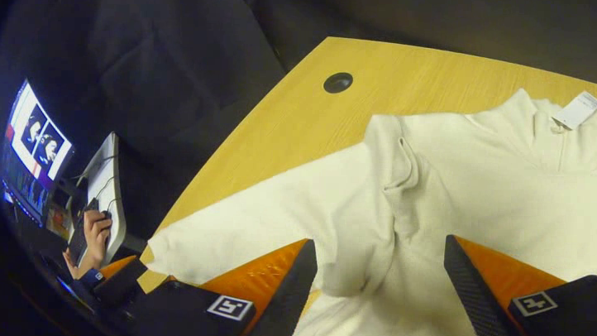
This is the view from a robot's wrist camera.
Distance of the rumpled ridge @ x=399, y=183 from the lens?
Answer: Close to 25.5 cm.
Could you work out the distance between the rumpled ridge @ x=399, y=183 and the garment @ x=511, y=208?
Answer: Straight line: 12.9 cm.
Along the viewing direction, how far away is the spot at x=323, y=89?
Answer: Somewhere near 46.6 cm.
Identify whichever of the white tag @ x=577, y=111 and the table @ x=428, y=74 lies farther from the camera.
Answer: the table
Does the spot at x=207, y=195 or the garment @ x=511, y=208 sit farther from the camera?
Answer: The spot at x=207, y=195 lies farther out.
